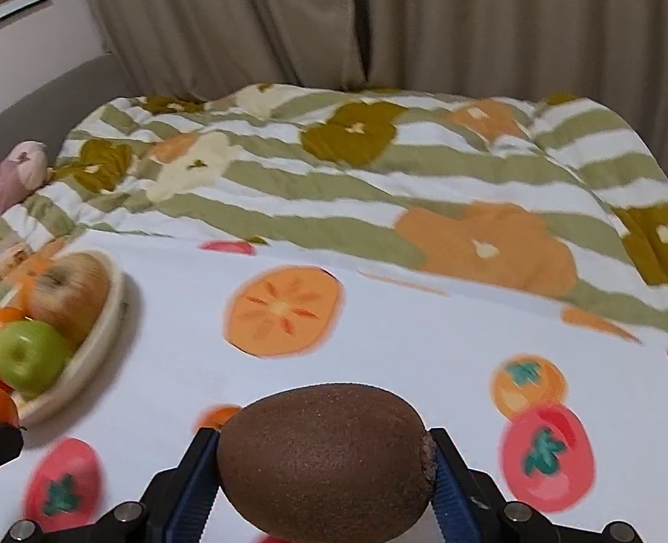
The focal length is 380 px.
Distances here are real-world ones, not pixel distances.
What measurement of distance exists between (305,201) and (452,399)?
57.3cm

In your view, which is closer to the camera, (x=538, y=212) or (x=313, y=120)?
(x=538, y=212)

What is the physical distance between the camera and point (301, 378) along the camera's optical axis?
22.2 cm

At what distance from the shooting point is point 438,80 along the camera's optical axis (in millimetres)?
1079

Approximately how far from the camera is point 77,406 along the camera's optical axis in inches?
8.91

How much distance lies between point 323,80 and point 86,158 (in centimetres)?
79.5

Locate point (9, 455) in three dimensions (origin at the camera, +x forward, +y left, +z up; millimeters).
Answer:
(120, 160, -81)

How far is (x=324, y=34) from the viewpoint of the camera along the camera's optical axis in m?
0.968

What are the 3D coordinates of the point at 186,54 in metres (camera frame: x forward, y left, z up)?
(1.284, 0.565, 0.900)

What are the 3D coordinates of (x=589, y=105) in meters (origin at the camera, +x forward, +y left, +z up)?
(0.710, -0.608, 0.429)

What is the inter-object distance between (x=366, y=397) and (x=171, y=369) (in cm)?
18.7

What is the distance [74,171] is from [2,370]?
1042 millimetres

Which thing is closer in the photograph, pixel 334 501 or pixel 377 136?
pixel 334 501

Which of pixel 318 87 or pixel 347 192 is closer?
pixel 347 192

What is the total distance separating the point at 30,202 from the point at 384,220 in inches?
39.46

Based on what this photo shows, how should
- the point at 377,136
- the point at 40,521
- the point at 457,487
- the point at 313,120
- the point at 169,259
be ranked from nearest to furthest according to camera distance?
the point at 457,487
the point at 40,521
the point at 169,259
the point at 377,136
the point at 313,120

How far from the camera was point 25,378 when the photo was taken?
18.4cm

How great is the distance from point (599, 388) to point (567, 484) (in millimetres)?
66

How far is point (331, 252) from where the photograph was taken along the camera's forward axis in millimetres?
584

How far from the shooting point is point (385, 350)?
229mm

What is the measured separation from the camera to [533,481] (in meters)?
0.154

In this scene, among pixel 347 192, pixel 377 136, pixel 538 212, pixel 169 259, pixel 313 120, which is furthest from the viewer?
pixel 313 120

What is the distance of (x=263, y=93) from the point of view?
116.3cm
